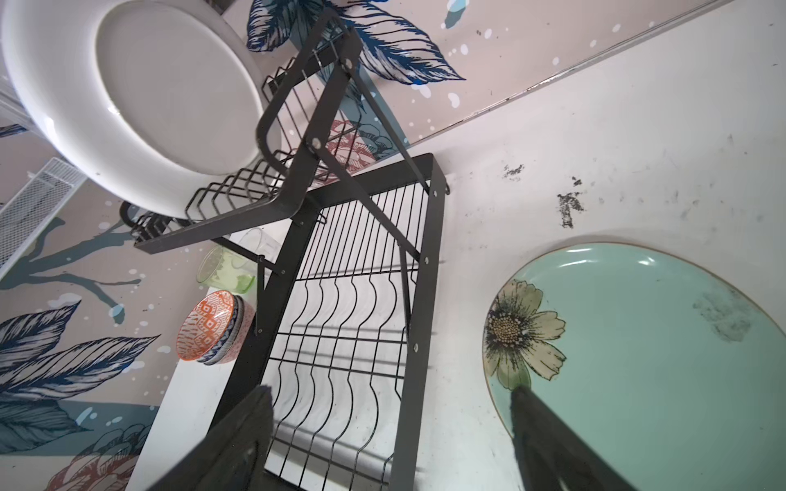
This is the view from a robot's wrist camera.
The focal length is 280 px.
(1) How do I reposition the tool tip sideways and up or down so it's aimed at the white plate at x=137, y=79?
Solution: 19.3 cm to the left, 9.7 cm up
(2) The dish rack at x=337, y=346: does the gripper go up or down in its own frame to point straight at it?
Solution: Down
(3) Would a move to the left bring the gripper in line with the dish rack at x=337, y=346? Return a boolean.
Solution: True
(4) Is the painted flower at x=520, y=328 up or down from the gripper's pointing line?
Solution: Down
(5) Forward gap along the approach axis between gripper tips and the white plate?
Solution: 18.3 cm
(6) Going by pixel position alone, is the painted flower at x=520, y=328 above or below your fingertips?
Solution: Above
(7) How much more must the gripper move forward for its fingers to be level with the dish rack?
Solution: 22.9 cm
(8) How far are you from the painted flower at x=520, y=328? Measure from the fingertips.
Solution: 22.6 cm
